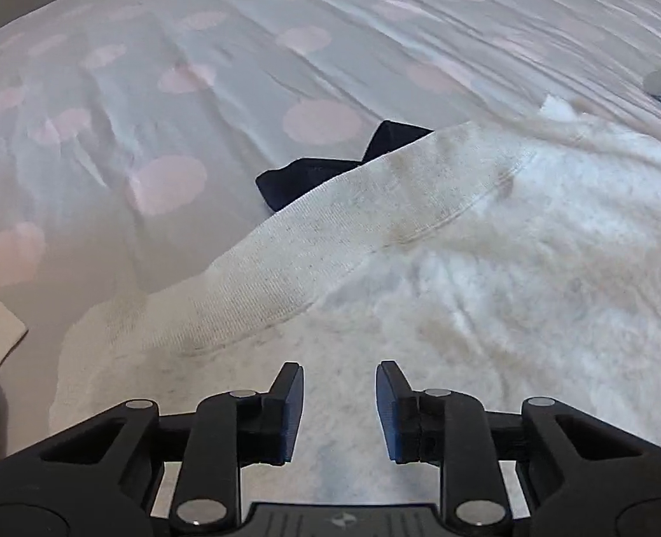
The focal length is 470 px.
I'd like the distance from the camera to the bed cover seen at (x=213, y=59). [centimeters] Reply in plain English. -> The depth is 48.6 cm.
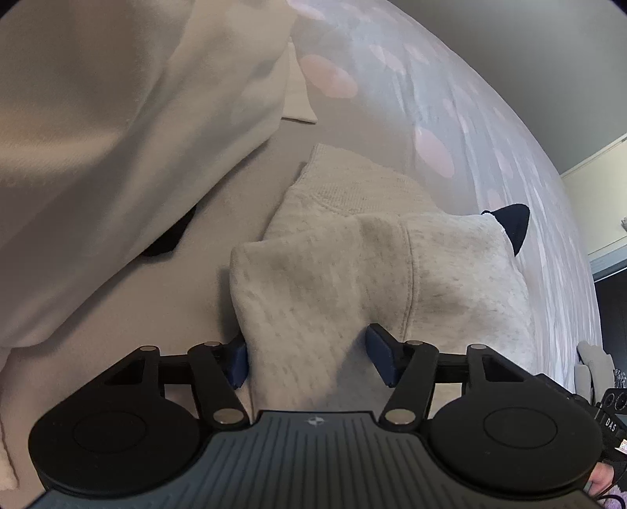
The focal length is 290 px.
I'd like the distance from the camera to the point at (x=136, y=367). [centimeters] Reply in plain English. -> The depth is 7.8 cm.
